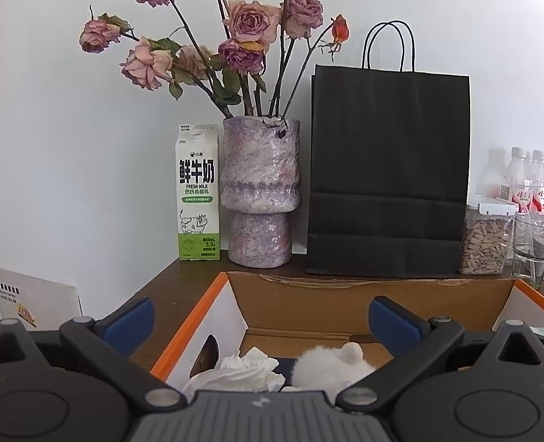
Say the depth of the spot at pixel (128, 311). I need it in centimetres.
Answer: 11.4 cm
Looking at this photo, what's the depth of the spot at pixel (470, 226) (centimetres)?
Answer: 49.0 cm
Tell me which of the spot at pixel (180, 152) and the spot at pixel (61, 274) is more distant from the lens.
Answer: The spot at pixel (61, 274)
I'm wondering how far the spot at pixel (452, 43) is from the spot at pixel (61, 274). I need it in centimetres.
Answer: 107.1 cm
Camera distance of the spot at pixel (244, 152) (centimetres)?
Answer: 50.6 cm
